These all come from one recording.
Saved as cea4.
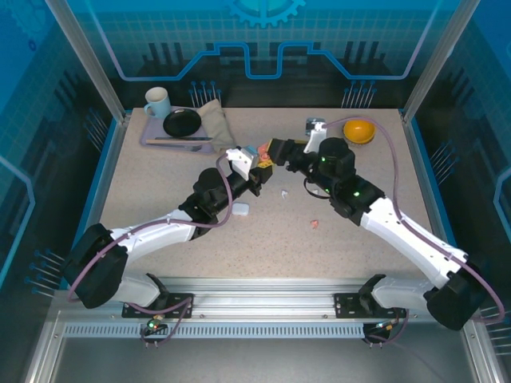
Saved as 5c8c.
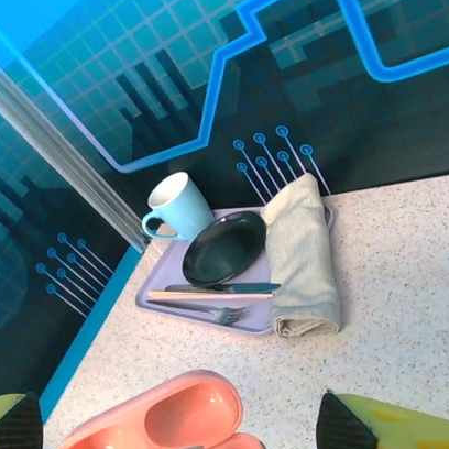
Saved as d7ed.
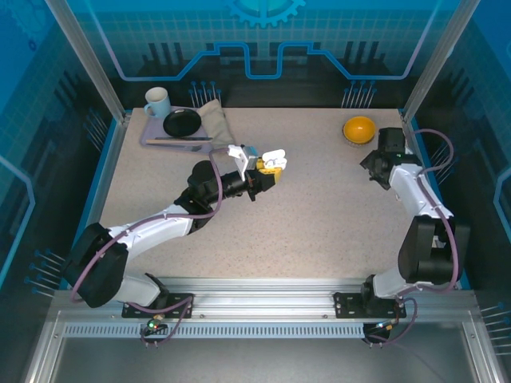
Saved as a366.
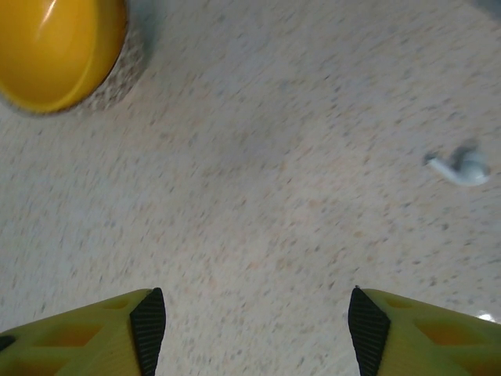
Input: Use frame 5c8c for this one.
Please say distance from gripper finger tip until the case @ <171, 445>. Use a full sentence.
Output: The case @ <171, 445> is located 3.8 cm from the end effector's fingertips.
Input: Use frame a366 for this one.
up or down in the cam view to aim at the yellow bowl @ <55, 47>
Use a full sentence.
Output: In the wrist camera frame, the gripper points at the yellow bowl @ <55, 47> by going up.
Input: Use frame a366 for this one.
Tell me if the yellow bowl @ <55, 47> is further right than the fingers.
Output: Nope
